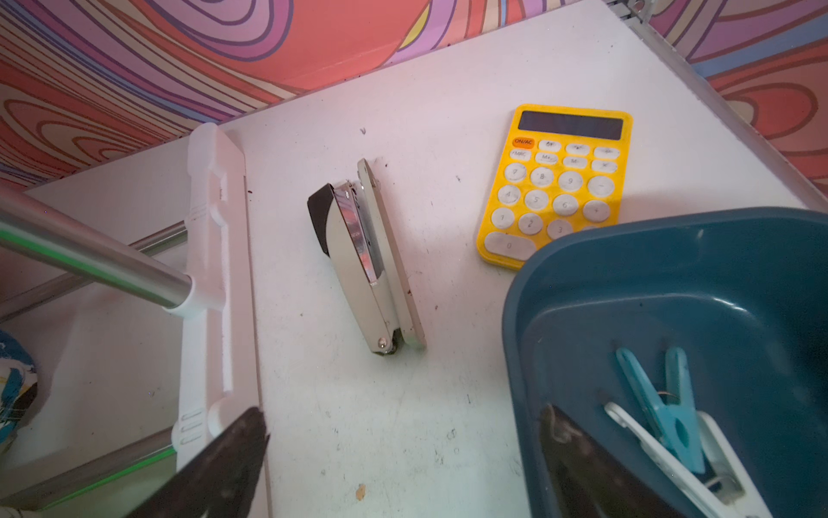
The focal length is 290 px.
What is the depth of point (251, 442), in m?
0.084
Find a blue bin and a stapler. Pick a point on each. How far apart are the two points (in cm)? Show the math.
Blue bin: at (714, 283), depth ≈ 16.8 cm
Stapler: at (349, 216), depth ≈ 23.2 cm
Offset in the image plane ≈ 22.7 cm
Depth offset = 23.2 − 16.8 = 6.4 cm
Total distance = √(offset in the image plane² + depth offset²) = √(22.7² + 6.4²) = 23.6 cm
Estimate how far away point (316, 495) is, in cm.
18.0
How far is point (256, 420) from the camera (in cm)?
8.7
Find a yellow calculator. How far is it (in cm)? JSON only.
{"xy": [559, 178], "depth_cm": 21.8}
